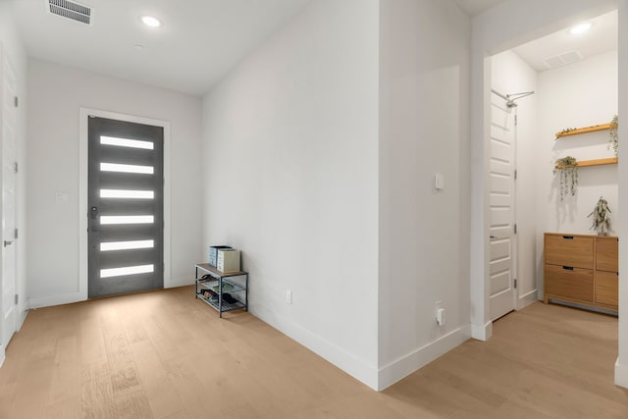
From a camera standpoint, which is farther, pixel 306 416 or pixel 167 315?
pixel 167 315

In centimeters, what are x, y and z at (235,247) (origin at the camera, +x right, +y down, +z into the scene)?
(-98, 48, 395)

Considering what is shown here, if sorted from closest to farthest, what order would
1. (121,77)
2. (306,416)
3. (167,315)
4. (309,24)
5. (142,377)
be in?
1. (306,416)
2. (142,377)
3. (309,24)
4. (167,315)
5. (121,77)

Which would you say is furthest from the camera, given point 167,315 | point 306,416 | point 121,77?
point 121,77

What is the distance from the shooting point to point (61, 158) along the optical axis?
12.8 feet

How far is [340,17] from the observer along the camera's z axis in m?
2.40

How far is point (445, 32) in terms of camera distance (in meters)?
2.65

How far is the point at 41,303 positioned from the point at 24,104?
2317 mm

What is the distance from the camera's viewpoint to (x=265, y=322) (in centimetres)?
328

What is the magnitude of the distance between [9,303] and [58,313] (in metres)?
0.87

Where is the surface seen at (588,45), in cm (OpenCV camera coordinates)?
(311, -186, 355)

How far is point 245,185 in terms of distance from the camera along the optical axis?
373 centimetres

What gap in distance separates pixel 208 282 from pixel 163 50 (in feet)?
9.22

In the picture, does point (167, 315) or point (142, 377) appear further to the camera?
point (167, 315)

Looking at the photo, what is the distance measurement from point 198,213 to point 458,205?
381cm

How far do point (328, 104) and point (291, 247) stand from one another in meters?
1.31

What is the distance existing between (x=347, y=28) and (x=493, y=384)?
2715mm

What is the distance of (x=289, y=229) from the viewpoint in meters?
2.96

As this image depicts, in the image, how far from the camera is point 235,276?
3697 mm

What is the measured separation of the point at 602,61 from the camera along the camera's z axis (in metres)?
3.75

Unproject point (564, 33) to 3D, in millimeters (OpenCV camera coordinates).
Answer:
(2660, -1863, 3322)

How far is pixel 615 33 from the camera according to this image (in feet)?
10.9

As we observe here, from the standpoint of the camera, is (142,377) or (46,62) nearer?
(142,377)
